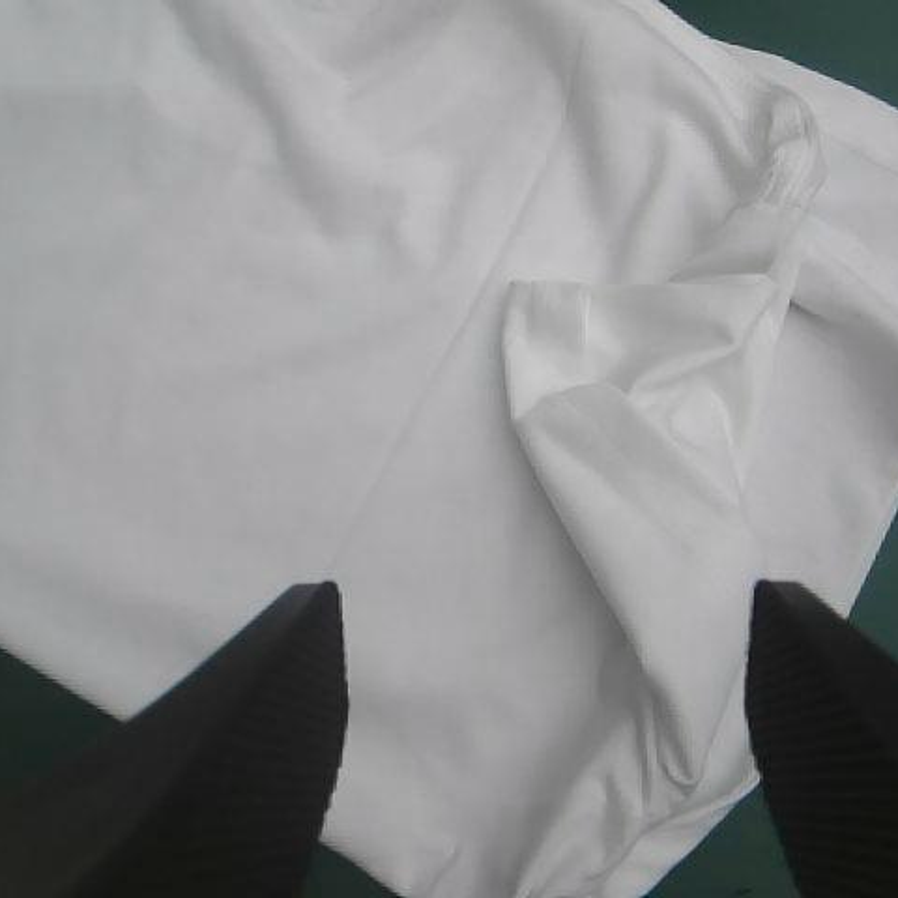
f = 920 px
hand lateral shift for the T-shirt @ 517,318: 0.6 centimetres to the left.
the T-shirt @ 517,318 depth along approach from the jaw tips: 21.6 centimetres.
